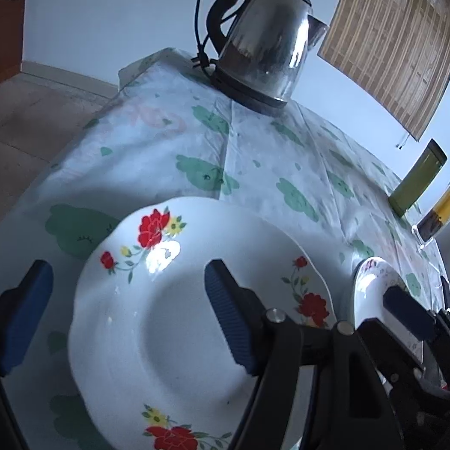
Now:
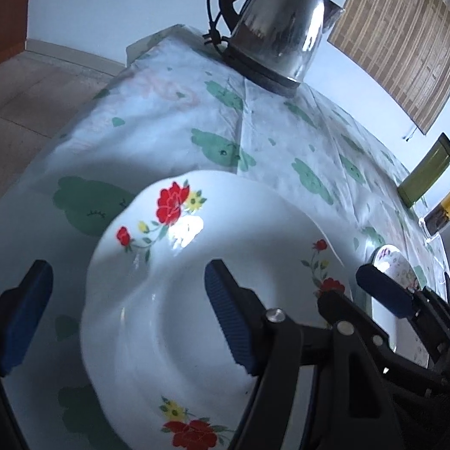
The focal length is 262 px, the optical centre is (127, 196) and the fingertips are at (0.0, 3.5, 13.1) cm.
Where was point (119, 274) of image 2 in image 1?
[104, 294]
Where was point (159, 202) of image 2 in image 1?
[141, 228]
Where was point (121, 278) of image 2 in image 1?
[105, 298]
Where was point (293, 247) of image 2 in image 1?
[272, 265]
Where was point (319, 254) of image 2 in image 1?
[299, 270]
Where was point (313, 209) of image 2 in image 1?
[297, 227]
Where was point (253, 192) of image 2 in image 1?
[232, 216]
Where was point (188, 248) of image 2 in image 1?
[168, 269]
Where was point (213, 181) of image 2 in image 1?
[193, 207]
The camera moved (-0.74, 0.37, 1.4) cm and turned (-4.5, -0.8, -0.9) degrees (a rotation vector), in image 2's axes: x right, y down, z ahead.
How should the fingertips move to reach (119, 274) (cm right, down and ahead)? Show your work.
Match in image 1: (104, 294)
Lens distortion: too large to triangulate
Depth by eye ≈ 11.5 cm
Right of the camera = (x - centre x) * depth / focal length = (119 - 127) * 11.5 / 262 = -0.4 cm
Down from the camera = (y - centre y) * depth / focal length = (274 - 196) * 11.5 / 262 = 3.4 cm
Offset = (right, down, depth) - fingertips = (-0.4, 3.4, 11.5) - (0.0, 3.5, 13.1) = (-0.4, -0.1, -1.6) cm
Between the fingers? yes
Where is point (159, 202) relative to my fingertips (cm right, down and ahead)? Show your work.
Match in image 1: (141, 228)
Lens distortion: small
Without the rotation = (141, 228) rotated by (4.5, 0.8, 0.9) degrees = (144, 208)
Disparity in x = 144 - 159 = -15 px
Pixels from centre = 144 - 127 = 17 px
Depth = (focal length * move right - pixels from centre * move ahead) / disparity = (262 * (-0.74) - 17 * 1.4) / (-15) = (-193.88 - 23.8) / (-15) = -217.68 / (-15) = 14.5 cm
Right of the camera = (x - centre x) * depth / focal length = (159 - 127) * 14.5 / 262 = 1.8 cm
Down from the camera = (y - centre y) * depth / focal length = (202 - 196) * 14.5 / 262 = 0.3 cm
Offset = (right, down, depth) - fingertips = (1.8, 0.3, 14.5) - (0.0, 3.5, 13.1) = (1.8, -3.2, 1.4) cm
Between the fingers? no
